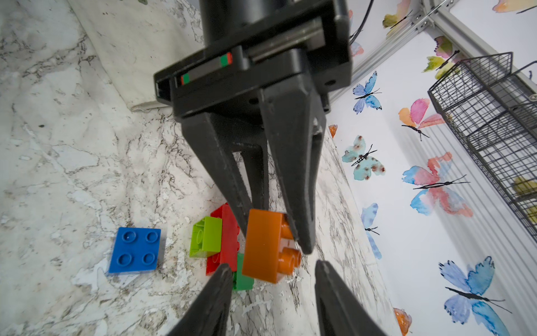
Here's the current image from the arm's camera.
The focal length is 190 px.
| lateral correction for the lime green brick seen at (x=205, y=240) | left |
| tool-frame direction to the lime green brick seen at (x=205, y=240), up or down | down |
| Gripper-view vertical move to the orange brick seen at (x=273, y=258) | up |
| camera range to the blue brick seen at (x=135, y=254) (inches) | 5.9 |
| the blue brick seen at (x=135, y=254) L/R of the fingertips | left |
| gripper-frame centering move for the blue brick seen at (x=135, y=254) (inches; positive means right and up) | (-4.3, -1.5) |
